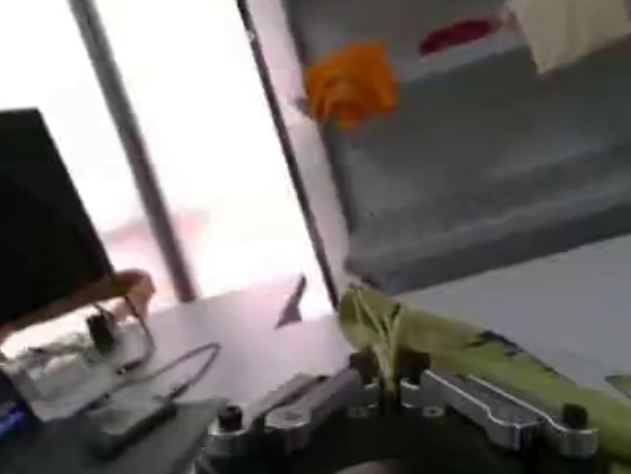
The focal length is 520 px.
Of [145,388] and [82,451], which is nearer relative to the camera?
[82,451]

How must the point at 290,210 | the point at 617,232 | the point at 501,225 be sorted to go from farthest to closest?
the point at 290,210 → the point at 617,232 → the point at 501,225

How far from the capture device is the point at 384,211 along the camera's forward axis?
4.825 ft

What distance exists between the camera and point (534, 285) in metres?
0.538

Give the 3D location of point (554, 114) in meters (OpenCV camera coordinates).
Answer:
(0.641, -0.328, 1.340)

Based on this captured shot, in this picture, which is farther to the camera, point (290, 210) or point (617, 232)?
point (290, 210)

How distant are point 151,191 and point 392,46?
3.181ft

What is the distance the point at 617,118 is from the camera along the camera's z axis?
1.317 m

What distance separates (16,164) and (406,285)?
0.998 meters

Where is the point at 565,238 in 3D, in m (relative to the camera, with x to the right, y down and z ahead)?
(0.687, 0.005, 1.374)

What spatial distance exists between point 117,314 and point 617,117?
4.834 ft

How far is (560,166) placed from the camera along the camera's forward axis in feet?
4.422

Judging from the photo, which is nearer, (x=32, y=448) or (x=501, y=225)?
(x=32, y=448)

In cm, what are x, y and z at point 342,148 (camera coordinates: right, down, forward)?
(7.7, -24.5, 144.6)

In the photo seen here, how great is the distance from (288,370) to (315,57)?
1.098m

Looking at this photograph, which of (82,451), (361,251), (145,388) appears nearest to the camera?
(82,451)

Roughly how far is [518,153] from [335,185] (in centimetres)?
50.8

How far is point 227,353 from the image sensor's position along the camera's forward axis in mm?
652

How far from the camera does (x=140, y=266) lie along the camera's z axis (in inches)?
77.20

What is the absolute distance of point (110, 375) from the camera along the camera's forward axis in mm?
696

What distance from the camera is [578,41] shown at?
37.63 inches

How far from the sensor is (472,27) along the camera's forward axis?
43.06 inches

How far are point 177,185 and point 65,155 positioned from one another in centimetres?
43.9
